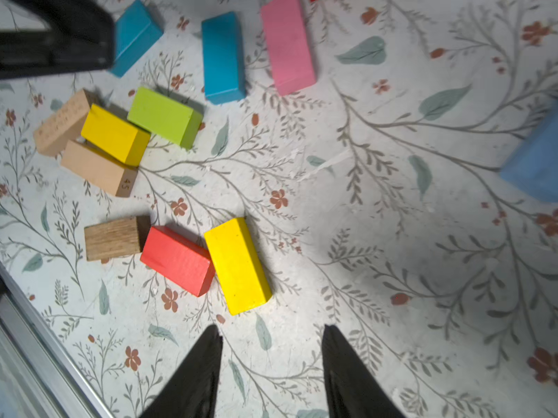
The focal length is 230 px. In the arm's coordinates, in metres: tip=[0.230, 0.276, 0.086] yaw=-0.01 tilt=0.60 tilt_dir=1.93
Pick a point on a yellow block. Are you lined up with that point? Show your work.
Yellow block: at (240, 275)
Spot straight below the gripper: (301, 290)
Offset right in the image: about -0.041 m
Offset up in the image: about 0.011 m
Image right, in the arm's axes = (cos(yaw), sin(yaw)) = (cos(-0.01), sin(-0.01)) = (1.000, -0.010)
Image up, in the arm's axes = (-sin(yaw), cos(yaw)) = (0.010, 1.000)
Move = offset right * image right + offset up * image up = -0.041 * (1.000, -0.010) + 0.011 * (0.010, 1.000) = (-0.041, 0.011) m
Goal = tip + move = (0.230, 0.276) + (-0.041, 0.011) = (0.189, 0.287) m
Length of the move = sqrt((-0.041)^2 + 0.011^2) = 0.042 m
Lined up (within 0.02 m)? 0.042 >= 0.02, so no
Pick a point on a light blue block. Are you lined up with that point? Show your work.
Light blue block: at (221, 32)
Spot straight below the gripper: (301, 290)
Offset right in the image: about -0.058 m
Offset up in the image: about 0.183 m
Image right, in the arm's axes = (cos(yaw), sin(yaw)) = (cos(-0.01), sin(-0.01)) = (1.000, -0.010)
Image up, in the arm's axes = (-sin(yaw), cos(yaw)) = (0.010, 1.000)
Move = offset right * image right + offset up * image up = -0.058 * (1.000, -0.010) + 0.183 * (0.010, 1.000) = (-0.056, 0.184) m
Goal = tip + move = (0.230, 0.276) + (-0.056, 0.184) = (0.174, 0.460) m
Length of the move = sqrt((-0.056)^2 + 0.184^2) = 0.192 m
Lined up (within 0.02 m)? 0.192 >= 0.02, so no
